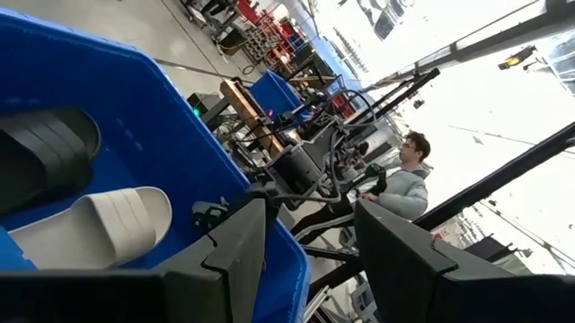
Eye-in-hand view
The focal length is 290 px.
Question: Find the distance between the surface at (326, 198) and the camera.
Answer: 45.6 centimeters

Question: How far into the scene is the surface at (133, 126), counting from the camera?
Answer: 61.5 centimeters

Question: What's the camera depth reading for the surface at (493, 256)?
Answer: 277.5 centimeters

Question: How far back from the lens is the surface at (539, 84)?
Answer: 285.4 centimeters

